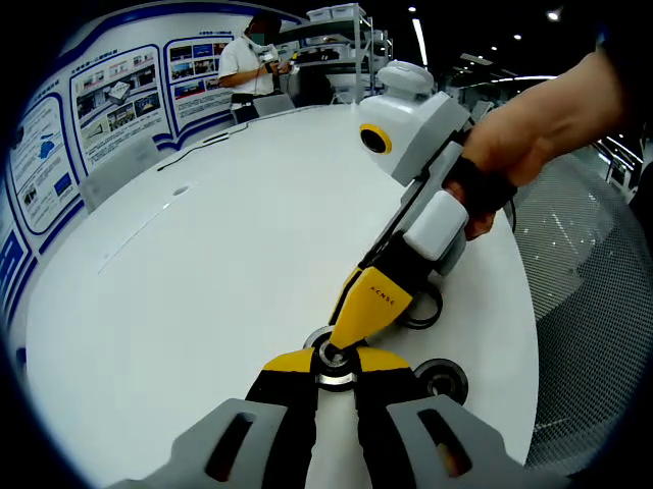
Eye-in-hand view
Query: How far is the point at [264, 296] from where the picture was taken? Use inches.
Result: approximately 6.9 inches
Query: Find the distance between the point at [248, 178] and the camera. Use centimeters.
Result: approximately 36.2 centimeters
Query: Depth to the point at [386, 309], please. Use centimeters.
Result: approximately 10.4 centimeters
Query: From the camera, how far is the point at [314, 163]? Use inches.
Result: approximately 15.4 inches
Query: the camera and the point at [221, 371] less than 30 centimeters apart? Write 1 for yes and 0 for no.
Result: 1
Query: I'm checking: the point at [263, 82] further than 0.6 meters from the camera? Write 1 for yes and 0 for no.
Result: 1
